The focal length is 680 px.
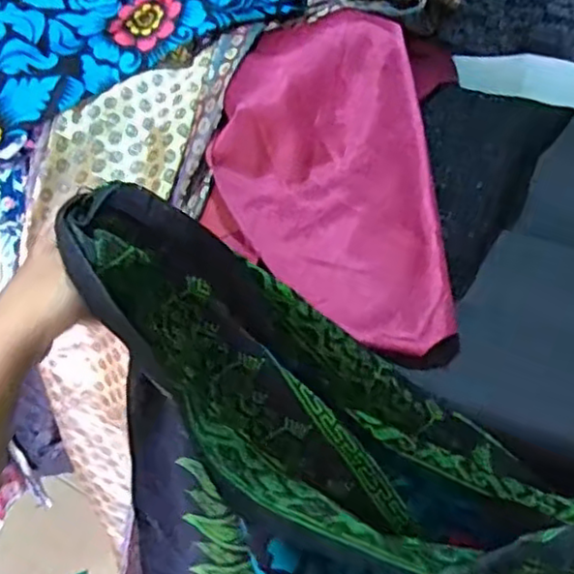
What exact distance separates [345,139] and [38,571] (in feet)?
3.716

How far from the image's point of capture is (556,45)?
1.018 m

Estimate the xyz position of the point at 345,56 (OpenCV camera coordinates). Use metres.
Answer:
(0.068, -0.272, 0.798)

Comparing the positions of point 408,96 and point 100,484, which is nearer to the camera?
point 408,96

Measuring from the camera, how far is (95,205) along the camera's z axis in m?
0.380

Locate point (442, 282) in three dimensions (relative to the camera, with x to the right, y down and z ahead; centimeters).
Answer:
(14.1, -0.5, 62.5)

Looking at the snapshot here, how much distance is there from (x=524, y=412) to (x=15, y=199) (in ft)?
2.023

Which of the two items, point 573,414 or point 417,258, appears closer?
point 417,258

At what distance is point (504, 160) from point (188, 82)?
0.363m

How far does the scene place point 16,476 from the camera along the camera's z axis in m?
0.985

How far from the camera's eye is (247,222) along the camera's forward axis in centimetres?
68.9

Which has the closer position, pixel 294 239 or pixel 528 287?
pixel 294 239

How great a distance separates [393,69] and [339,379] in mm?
448

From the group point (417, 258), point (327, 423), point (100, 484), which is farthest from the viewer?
point (100, 484)

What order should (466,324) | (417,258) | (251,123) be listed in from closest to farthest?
1. (417,258)
2. (251,123)
3. (466,324)

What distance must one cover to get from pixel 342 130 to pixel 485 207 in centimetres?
17.9

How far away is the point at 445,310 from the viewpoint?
2.004 feet

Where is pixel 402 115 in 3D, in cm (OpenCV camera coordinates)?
(12.9, -19.2, 76.4)

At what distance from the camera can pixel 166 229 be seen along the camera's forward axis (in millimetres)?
405

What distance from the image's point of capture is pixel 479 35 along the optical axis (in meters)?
1.035

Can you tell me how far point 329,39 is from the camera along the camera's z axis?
812mm

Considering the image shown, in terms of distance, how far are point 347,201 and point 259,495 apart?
35.4 cm

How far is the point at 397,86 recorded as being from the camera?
2.578ft
